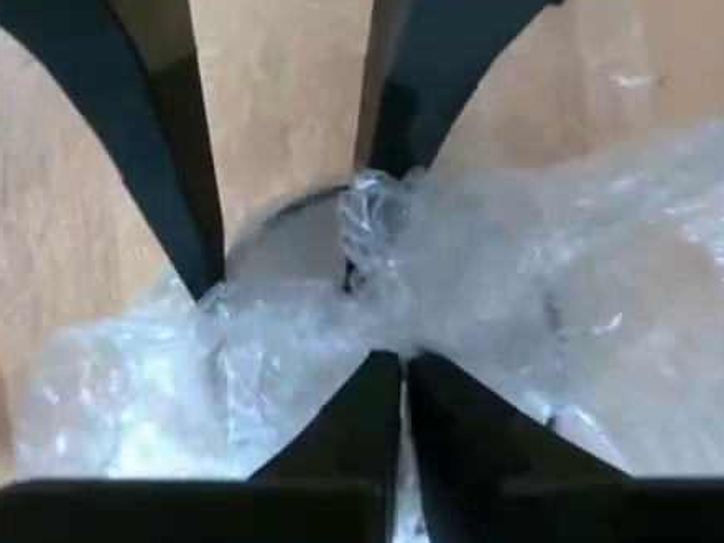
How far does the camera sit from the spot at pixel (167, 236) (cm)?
around 10.0 cm
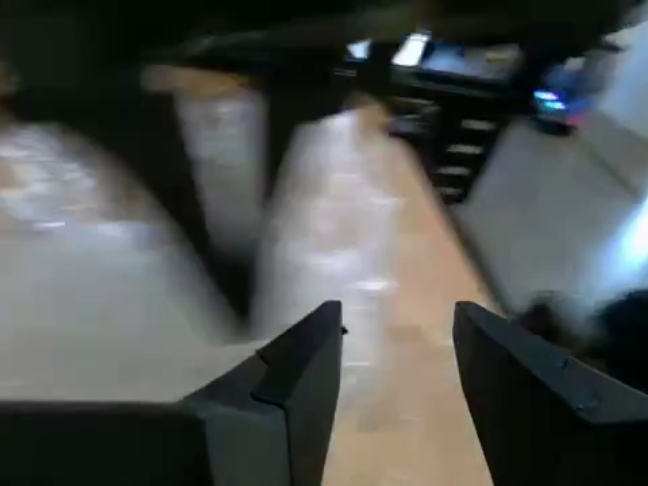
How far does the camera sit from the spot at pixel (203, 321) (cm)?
around 29.5 cm
